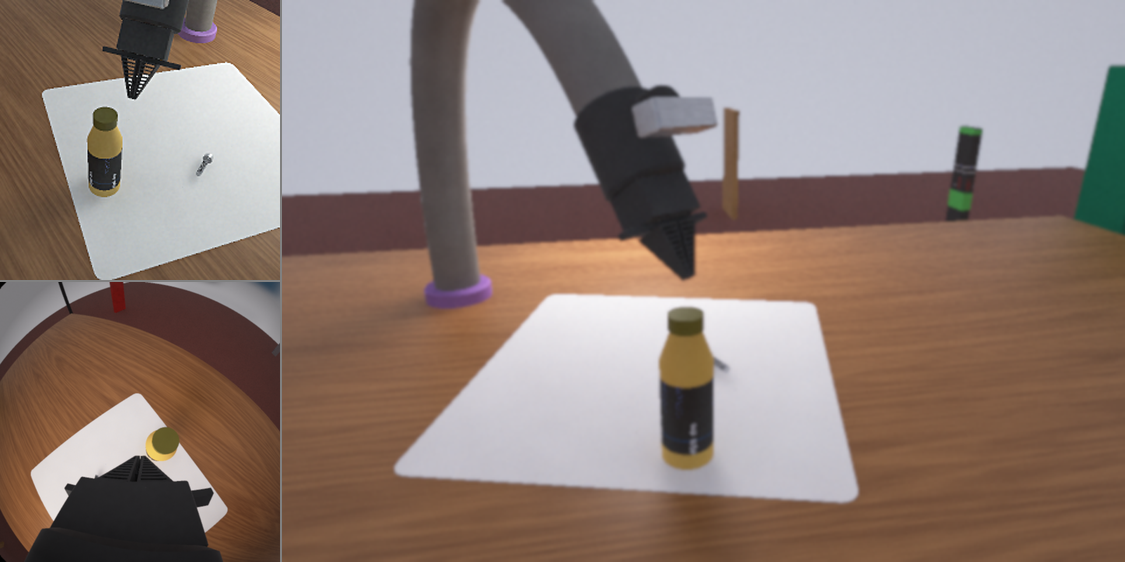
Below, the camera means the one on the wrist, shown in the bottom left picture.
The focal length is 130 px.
Q1. Find the distance between the spot at (274, 404) and the camera. Measure in inches.
A1. 35.5 inches.

Q2. The spot at (196, 317) is how far from the camera (inches)?
A2. Somewhere near 56.6 inches.

Q3. If you measured from the camera, would the spot at (154, 453) or the spot at (250, 505) be closer?
A3. The spot at (154, 453) is closer to the camera.

Q4. At what distance from the camera does the bottle at (162, 444) appear (inches)?
A4. Maybe 5.2 inches.

